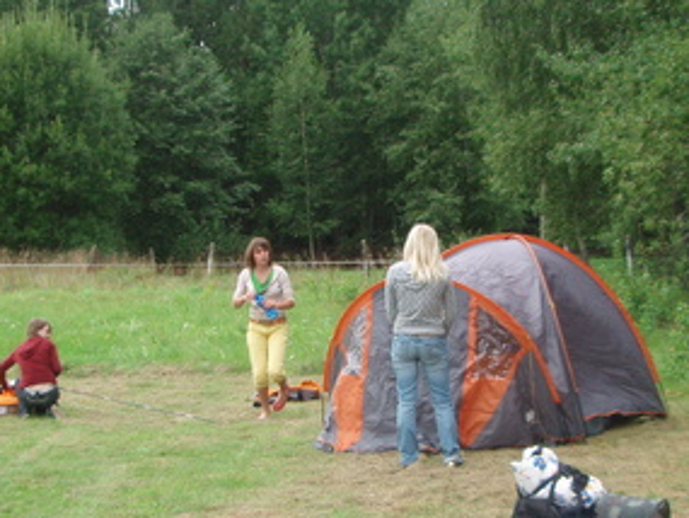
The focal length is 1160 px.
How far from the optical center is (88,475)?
8349 mm

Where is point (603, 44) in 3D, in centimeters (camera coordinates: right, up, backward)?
(543, 450, -2445)

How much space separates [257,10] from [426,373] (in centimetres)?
4384

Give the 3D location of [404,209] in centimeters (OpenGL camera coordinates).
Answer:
(243, 200, -4679)

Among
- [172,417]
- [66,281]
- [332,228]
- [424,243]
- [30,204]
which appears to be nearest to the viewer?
[424,243]

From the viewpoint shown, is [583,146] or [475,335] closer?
[475,335]

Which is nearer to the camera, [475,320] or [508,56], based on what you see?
[475,320]

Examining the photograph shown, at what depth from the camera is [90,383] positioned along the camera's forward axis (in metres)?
13.6

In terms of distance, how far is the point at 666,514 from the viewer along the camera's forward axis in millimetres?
6095

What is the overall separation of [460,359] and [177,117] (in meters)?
37.2

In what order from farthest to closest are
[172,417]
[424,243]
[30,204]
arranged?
[30,204]
[172,417]
[424,243]

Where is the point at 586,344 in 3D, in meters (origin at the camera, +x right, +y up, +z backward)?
(2.01, -0.71, -9.71)

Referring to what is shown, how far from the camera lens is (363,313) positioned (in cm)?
960

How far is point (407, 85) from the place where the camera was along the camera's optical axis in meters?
45.8

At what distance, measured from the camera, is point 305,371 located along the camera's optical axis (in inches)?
541

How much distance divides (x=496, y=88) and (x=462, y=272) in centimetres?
1727

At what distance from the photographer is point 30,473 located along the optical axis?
843 cm

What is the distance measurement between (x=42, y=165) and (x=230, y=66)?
624 inches

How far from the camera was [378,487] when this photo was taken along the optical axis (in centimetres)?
780

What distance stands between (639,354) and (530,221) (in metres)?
42.6

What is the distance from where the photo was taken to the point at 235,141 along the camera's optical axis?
49537 millimetres

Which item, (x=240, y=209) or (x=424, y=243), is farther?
(x=240, y=209)

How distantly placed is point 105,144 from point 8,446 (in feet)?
102
